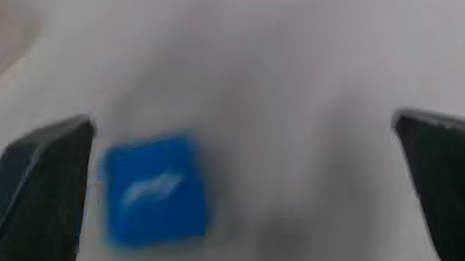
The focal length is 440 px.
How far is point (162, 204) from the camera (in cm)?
12.8
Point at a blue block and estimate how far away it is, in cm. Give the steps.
Pixel: (155, 202)
Edges: (144, 143), (162, 242)
Apparent span = √((162 − 144)² + (242 − 143)²) = 101 px
Physical span ≈ 3.1 cm
Depth = focal length × physical span ÷ apparent span = 440 × 3.1 ÷ 101 = 13.5 cm
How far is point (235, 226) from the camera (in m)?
0.132
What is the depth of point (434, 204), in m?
0.086
